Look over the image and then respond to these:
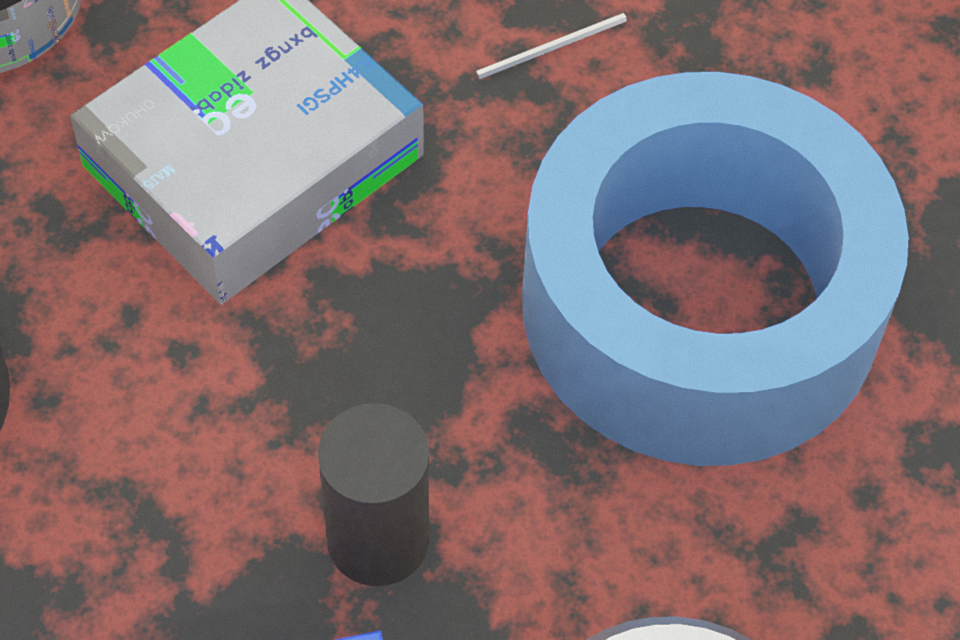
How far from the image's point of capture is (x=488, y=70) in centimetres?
72.0

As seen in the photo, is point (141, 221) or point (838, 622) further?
point (141, 221)

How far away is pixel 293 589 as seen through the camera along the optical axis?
0.63 m

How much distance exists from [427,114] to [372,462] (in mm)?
171

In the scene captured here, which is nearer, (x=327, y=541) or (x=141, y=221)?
(x=327, y=541)

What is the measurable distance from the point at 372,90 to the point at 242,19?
5.2 centimetres

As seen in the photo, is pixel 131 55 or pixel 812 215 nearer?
pixel 812 215

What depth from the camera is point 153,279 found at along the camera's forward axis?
2.229 feet

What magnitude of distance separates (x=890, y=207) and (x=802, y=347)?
0.190 feet

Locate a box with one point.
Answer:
[249, 138]

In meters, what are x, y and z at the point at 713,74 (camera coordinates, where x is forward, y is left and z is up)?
(0.666, -0.074, 0.078)

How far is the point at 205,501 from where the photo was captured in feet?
2.10

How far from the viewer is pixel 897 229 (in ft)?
2.09

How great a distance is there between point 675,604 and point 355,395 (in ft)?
0.39

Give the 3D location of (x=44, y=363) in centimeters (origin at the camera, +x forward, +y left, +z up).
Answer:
(66.3, 13.7, -1.4)

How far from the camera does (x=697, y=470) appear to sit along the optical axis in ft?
2.13

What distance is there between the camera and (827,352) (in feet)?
2.02

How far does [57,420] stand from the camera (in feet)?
2.14
